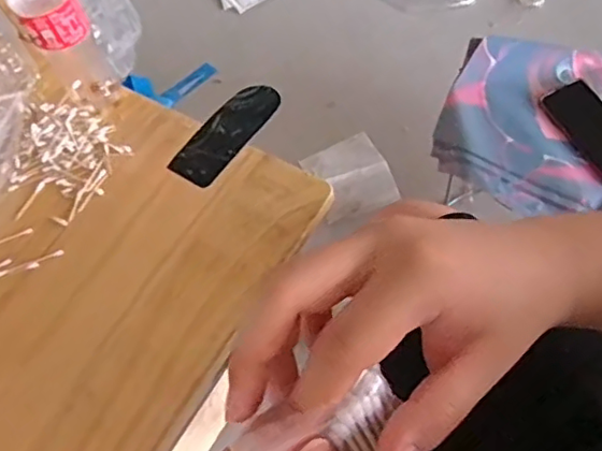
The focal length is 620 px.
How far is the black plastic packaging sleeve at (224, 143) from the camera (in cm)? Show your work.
Edges: (268, 85), (183, 179)
Physical span ≈ 15.5 cm
Span in pixels = sqrt((268 - 183)^2 + (179 - 85)^2) = 127 px
Distance = focal length * physical span / span in pixels = 620 * 15.5 / 127 = 75.7 cm
